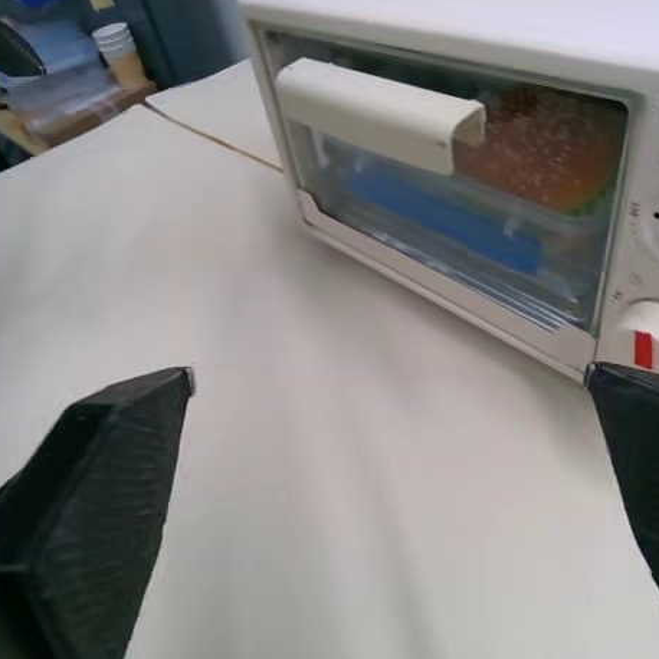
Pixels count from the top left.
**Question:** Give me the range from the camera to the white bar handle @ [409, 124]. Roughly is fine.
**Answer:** It's about 9 in away.

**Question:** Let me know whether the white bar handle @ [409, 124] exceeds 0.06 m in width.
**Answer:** no

